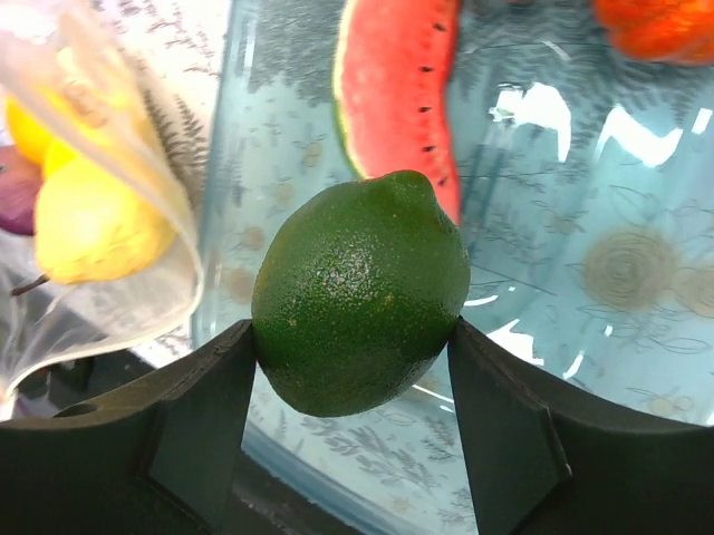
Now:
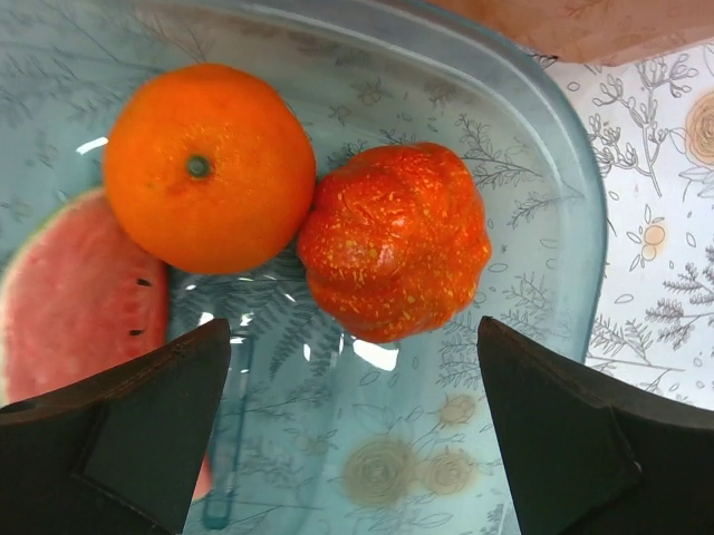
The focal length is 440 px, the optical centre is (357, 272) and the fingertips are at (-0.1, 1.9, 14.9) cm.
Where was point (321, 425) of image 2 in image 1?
[571, 202]
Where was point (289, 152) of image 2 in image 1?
out of view
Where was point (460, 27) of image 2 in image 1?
out of view
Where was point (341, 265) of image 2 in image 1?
out of view
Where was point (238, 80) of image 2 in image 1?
out of view
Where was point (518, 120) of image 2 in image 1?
out of view
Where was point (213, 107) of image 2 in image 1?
out of view
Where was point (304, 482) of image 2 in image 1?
[541, 260]
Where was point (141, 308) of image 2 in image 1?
[433, 49]
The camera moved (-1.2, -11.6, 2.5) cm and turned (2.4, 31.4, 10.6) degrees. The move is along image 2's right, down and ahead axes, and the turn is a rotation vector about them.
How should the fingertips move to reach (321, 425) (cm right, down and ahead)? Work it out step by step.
In image 1: (571, 202)
Lens distortion: small
Without the rotation = (571, 202) rotated by (-2.4, -31.4, -10.6) degrees = (303, 213)
Shift in y = 213 - 425 = -212 px
Pixels from centre = 213 - 272 = -59 px
Depth = (focal length · move down - pixels from centre · move ahead) / shift = (440 · (-11.6) - (-59) · 2.5) / (-212) = (-5104 - (-147.5)) / (-212) = -4956.5 / (-212) = 23.4 cm
Right of the camera = (x - centre x) · depth / focal length = (321 - 357) · 23.4 / 440 = -1.9 cm
Down from the camera = (y - centre y) · depth / focal length = (425 - 272) · 23.4 / 440 = 8.1 cm
From the fingertips = (right, down, depth) - fingertips = (-1.9, 8.1, 23.4) - (-0.1, 1.9, 14.9) = (-1.8, 6.2, 8.5) cm
Between the fingers? no
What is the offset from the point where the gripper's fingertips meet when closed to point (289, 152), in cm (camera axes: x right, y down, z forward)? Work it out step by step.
In image 1: out of view, so can't triangulate
Depth by eye ≈ 14.7 cm
Right of the camera = (x - centre x) · depth / focal length = (289 - 357) · 14.7 / 440 = -2.3 cm
Down from the camera = (y - centre y) · depth / focal length = (152 - 272) · 14.7 / 440 = -4.0 cm
From the fingertips = (right, down, depth) - fingertips = (-2.3, -4.0, 14.7) - (-0.1, 1.9, 14.9) = (-2.2, -5.9, -0.2) cm
Between the fingers? no
